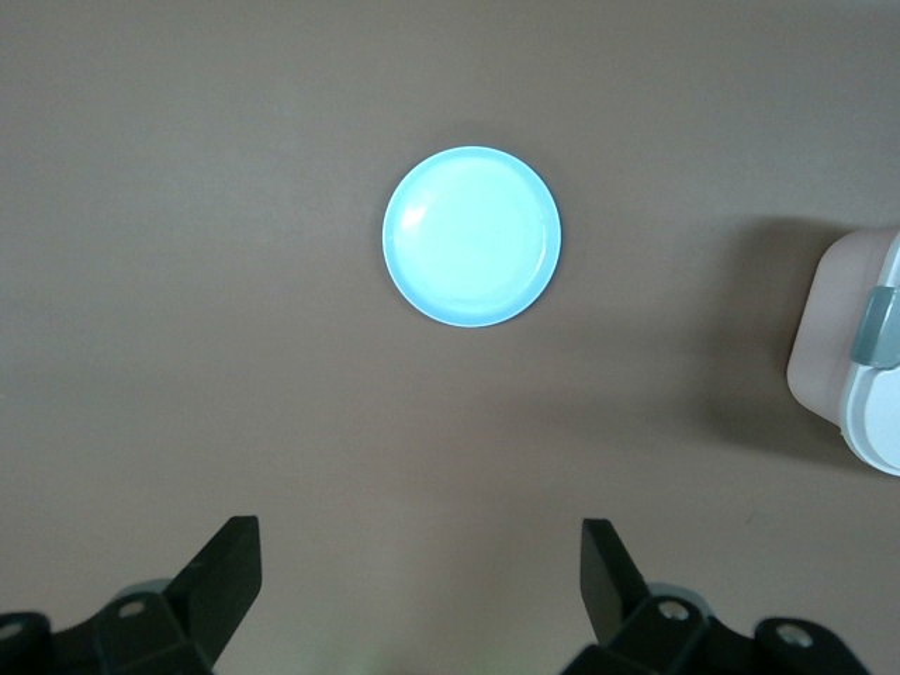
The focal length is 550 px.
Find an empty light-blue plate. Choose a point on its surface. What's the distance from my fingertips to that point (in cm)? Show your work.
Where the fingertips would meet: pixel (420, 549), depth ≈ 16.4 cm
Empty light-blue plate: pixel (471, 235), depth ≈ 57.9 cm
Forward = object depth - fingertip depth = 57.9 - 16.4 = 41.5 cm
Right of the fingertips ≈ 2.9 cm
Down from the fingertips ≈ -17.7 cm
Total distance = sqrt(forward^2 + right^2 + down^2) = sqrt(41.5^2 + 2.9^2 + (-17.7)^2) = 45.2 cm
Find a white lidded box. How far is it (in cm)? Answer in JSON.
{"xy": [857, 350], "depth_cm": 44.5}
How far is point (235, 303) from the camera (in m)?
0.603
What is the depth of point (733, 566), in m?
0.636
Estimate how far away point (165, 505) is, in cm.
64.4
